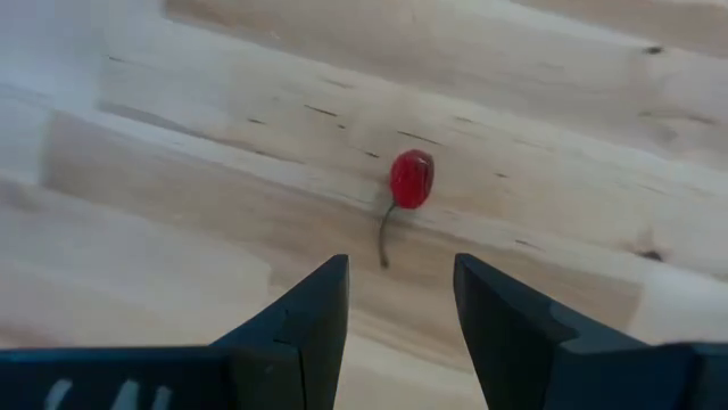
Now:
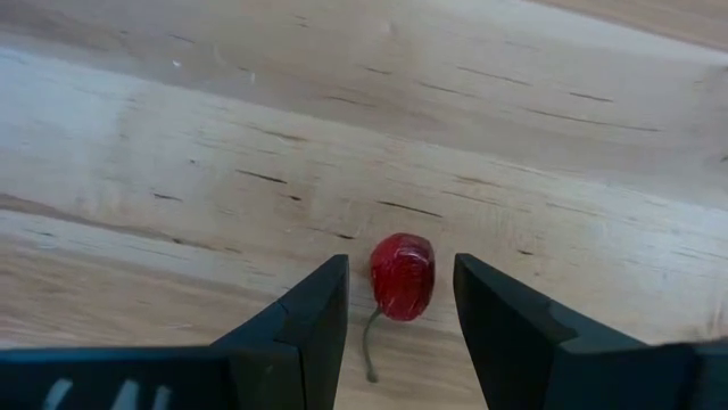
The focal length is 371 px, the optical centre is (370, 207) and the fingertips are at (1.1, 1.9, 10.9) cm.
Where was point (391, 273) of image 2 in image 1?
[405, 175]
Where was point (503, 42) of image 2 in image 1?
[487, 26]
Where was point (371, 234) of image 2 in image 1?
[391, 153]
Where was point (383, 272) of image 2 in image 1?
[399, 175]
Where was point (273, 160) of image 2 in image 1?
[329, 100]
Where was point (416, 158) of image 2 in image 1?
[427, 103]
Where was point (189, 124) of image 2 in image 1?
[276, 73]
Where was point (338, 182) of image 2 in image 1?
[372, 117]
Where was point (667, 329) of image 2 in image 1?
[607, 242]
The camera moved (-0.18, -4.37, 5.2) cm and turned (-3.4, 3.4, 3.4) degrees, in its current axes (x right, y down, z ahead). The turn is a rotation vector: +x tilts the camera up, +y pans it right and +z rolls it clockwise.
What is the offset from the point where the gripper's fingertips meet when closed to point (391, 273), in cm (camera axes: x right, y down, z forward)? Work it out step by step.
Same point in image 1: (405, 175)
Lens distortion: small
With the camera's turn undone = (405, 175) rotated by (3.4, -3.4, -3.4) degrees = (380, 151)
Shift in y = 151 - 273 = -122 px
Pixels from centre = 151 - 207 = -56 px
Depth = (focal length * move down - pixels from centre * move ahead) / shift = (371 * (-4.37) - (-56) * 5.2) / (-122) = (-1621.27 - (-291.2)) / (-122) = -1330.07 / (-122) = 10.9 cm
Right of the camera = (x - centre x) * depth / focal length = (391 - 370) * 10.9 / 371 = 0.6 cm
Down from the camera = (y - centre y) * depth / focal length = (273 - 207) * 10.9 / 371 = 1.9 cm
From the fingertips = (right, down, depth) - fingertips = (0.6, 1.9, 10.9) - (1.1, 1.9, 10.9) = (-0.5, 0.0, 0.0) cm
Between the fingers? yes
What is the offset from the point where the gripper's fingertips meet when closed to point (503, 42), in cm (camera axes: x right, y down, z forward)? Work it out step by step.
Same point in image 1: (487, 26)
Lens distortion: small
With the camera's turn undone = (487, 26) rotated by (3.4, -3.4, -3.4) degrees = (455, -5)
Shift in x = 455 - 503 = -48 px
Pixels from centre = 455 - 370 = 85 px
Depth = (focal length * move right - pixels from centre * move ahead) / shift = (371 * (-0.18) - 85 * 5.2) / (-48) = (-66.78 - 442) / (-48) = -508.78 / (-48) = 10.6 cm
Right of the camera = (x - centre x) * depth / focal length = (503 - 370) * 10.6 / 371 = 3.8 cm
Down from the camera = (y - centre y) * depth / focal length = (42 - 207) * 10.6 / 371 = -4.7 cm
From the fingertips = (right, down, depth) - fingertips = (3.8, -4.7, 10.6) - (1.1, 1.9, 10.9) = (2.7, -6.6, -0.3) cm
Between the fingers? no
